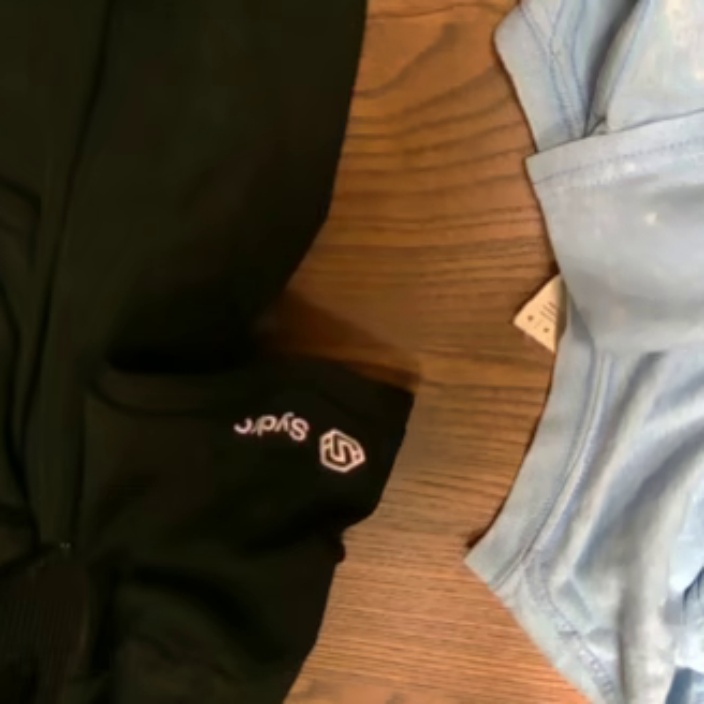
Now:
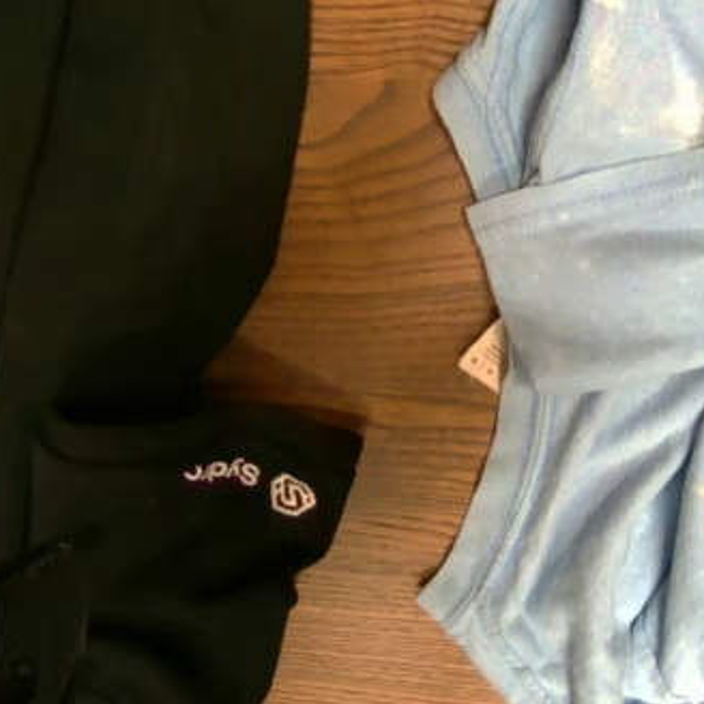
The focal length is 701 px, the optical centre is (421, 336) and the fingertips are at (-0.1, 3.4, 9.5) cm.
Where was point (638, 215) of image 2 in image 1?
out of view
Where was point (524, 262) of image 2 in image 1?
[586, 216]
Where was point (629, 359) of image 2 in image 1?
[695, 318]
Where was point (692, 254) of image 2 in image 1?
out of view
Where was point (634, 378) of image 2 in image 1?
[698, 339]
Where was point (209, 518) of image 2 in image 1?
[258, 471]
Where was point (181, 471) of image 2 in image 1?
[231, 423]
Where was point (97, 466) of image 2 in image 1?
[148, 415]
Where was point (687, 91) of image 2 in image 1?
out of view
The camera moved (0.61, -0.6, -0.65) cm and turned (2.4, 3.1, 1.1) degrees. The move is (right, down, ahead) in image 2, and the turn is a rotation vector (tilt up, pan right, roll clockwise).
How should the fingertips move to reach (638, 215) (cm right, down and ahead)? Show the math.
In image 1: out of view, so can't triangulate
Estimated depth ≈ 24.5 cm
Right of the camera = (x - centre x) × depth / focal length = (638 - 421) × 24.5 / 701 = 7.6 cm
Down from the camera = (y - centre y) × depth / focal length = (215 - 336) × 24.5 / 701 = -4.2 cm
From the fingertips = (right, down, depth) - fingertips = (7.6, -4.2, 24.5) - (-0.1, 3.4, 9.5) = (7.7, -7.6, 15.0) cm
If I closed now, would that point be between the fingertips? no
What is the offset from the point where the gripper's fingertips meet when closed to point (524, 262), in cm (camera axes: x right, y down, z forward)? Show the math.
In image 1: (586, 216)
Lens distortion: small
With the camera's turn undone = (586, 216) rotated by (-2.4, -3.1, -1.1) degrees = (544, 244)
Disparity in x = 544 - 524 = 20 px
Pixels from centre = 544 - 421 = 123 px
Depth = (focal length × move right - pixels from centre × move ahead) / disparity = (701 × 0.61 - 123 × (-0.65)) / 20 = (427.61 - (-79.95)) / 20 = 507.56 / 20 = 25.4 cm
Right of the camera = (x - centre x) × depth / focal length = (524 - 421) × 25.4 / 701 = 3.7 cm
Down from the camera = (y - centre y) × depth / focal length = (262 - 336) × 25.4 / 701 = -2.7 cm
From the fingertips = (right, down, depth) - fingertips = (3.7, -2.7, 25.4) - (-0.1, 3.4, 9.5) = (3.8, -6.1, 15.9) cm
If I closed now, would that point be between the fingertips? no
